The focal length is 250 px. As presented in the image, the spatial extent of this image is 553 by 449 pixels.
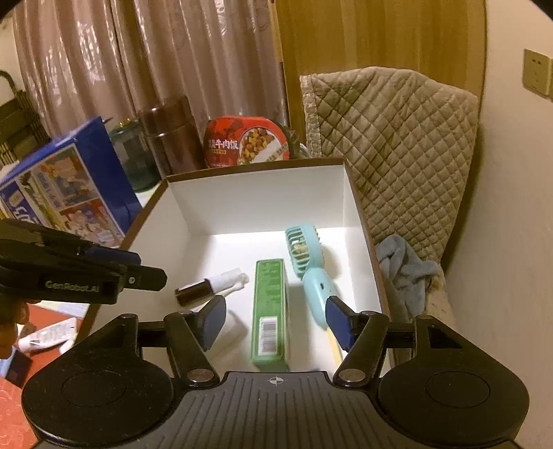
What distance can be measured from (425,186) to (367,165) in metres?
0.163

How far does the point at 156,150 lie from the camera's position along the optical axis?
464 millimetres

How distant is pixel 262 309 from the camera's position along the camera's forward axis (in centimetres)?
23.6

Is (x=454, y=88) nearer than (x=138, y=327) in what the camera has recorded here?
No

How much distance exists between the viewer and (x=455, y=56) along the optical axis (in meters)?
0.365

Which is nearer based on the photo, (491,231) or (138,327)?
(138,327)

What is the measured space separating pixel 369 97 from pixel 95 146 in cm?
49.9

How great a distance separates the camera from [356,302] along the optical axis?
0.886 ft

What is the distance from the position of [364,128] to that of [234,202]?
313 mm

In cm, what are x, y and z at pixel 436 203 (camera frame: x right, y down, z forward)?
(39.8, -8.7, 54.8)

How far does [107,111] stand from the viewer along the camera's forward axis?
48.59 inches

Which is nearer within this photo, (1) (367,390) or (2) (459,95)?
(1) (367,390)

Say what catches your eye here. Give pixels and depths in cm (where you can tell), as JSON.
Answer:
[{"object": "dark slatted rack", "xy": [14, 121]}, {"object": "quilted cover", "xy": [397, 138], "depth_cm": 47.5}, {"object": "wooden panel", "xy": [373, 35], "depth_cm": 37.5}]

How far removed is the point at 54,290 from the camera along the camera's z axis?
0.097m

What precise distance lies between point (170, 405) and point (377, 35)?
0.604m

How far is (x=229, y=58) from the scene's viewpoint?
40.94 inches

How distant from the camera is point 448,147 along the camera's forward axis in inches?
18.02

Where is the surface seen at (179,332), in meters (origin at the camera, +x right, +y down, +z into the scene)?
(-0.032, 0.031, 0.079)
